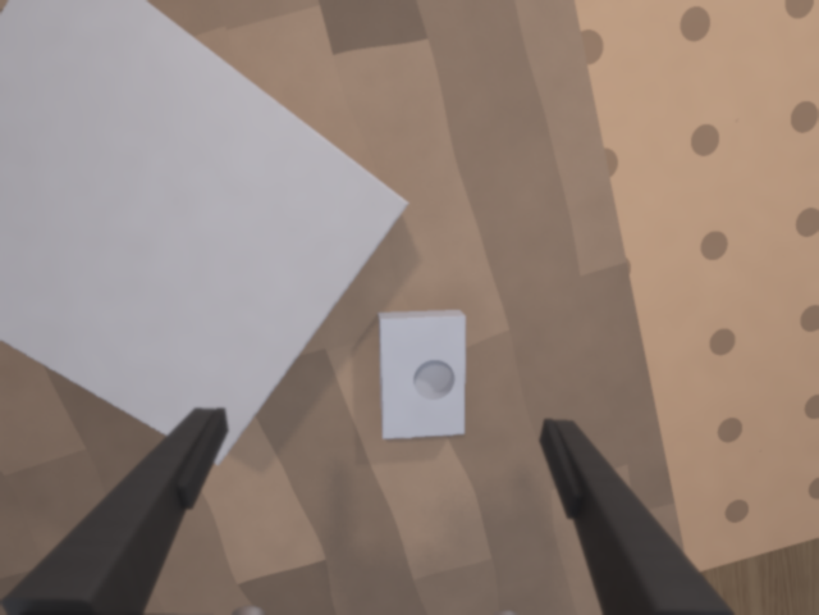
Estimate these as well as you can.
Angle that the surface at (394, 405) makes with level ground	0°
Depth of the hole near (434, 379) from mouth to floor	1.0cm
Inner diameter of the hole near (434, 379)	2.2cm
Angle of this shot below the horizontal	77°
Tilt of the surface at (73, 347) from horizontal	0°
